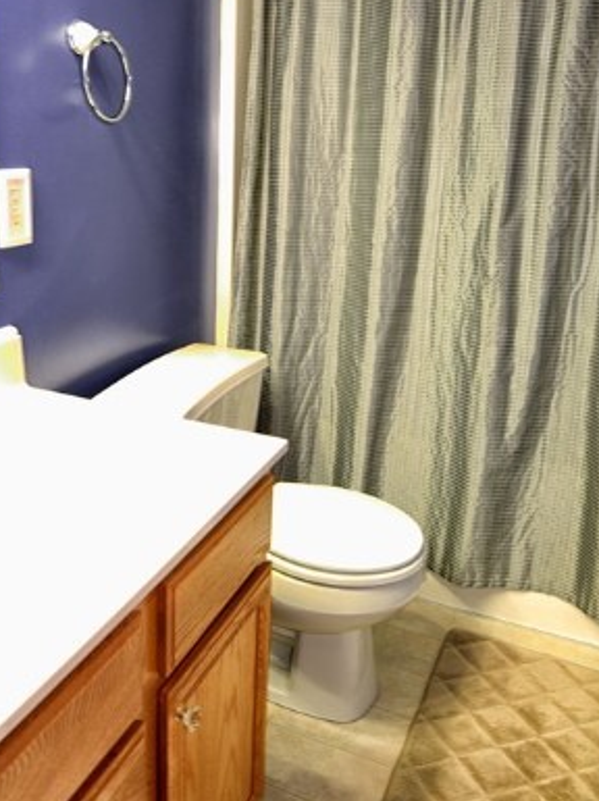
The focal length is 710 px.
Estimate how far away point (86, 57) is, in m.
1.43
